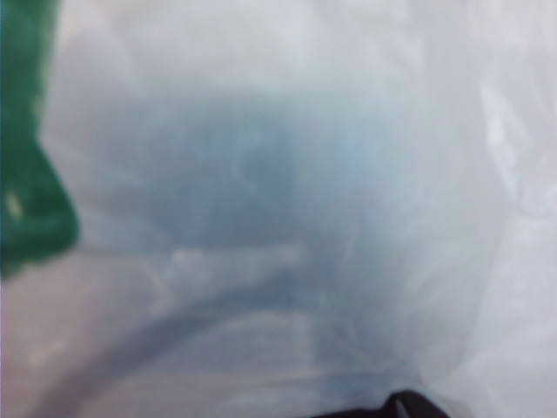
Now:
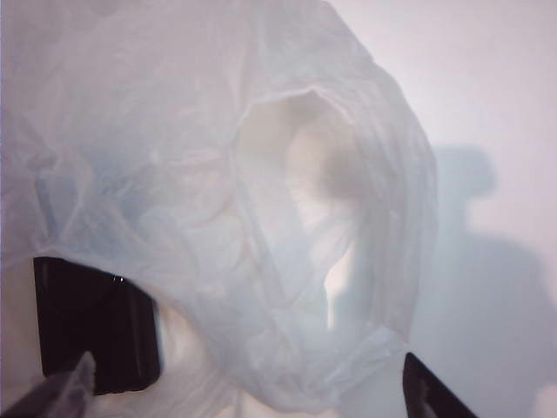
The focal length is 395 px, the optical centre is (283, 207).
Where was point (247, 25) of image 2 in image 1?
out of view
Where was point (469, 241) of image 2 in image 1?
out of view
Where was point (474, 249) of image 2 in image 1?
out of view
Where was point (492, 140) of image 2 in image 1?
out of view
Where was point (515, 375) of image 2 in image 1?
out of view
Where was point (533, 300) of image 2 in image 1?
out of view
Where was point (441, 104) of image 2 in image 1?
out of view
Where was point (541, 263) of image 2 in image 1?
out of view
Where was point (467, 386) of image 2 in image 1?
out of view
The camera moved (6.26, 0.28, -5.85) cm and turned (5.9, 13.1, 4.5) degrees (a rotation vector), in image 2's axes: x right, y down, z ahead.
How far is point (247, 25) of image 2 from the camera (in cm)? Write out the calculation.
Match in image 1: out of view, so can't triangulate
Depth ≈ 23.9 cm
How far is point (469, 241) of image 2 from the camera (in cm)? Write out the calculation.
Match in image 1: out of view, so can't triangulate
Depth ≈ 19.6 cm
